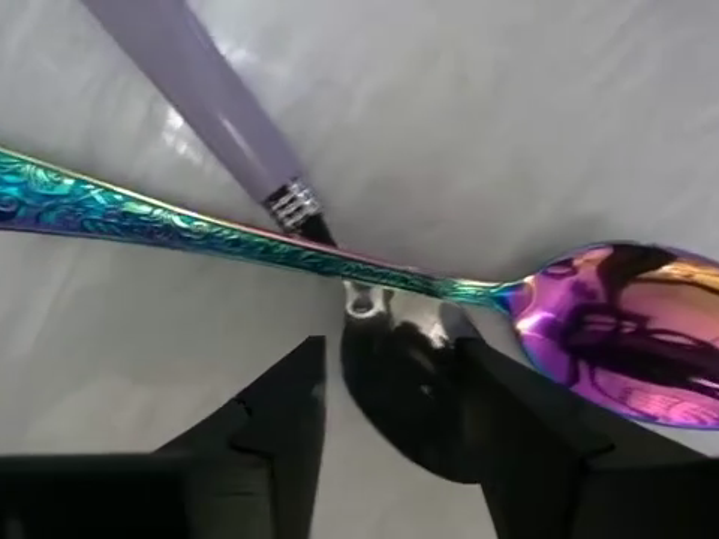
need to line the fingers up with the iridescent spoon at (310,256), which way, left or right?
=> Left.
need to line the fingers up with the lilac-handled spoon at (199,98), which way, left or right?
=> Left.
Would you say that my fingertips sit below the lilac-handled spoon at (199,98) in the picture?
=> Yes.
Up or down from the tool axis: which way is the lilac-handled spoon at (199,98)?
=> Up.
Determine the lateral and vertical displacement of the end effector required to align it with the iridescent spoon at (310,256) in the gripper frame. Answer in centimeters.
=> Left 1.8 cm, up 2.2 cm.
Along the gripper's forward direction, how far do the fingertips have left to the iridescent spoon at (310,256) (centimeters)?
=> 0.6 cm.
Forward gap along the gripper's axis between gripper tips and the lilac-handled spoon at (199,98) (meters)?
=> 0.012 m.
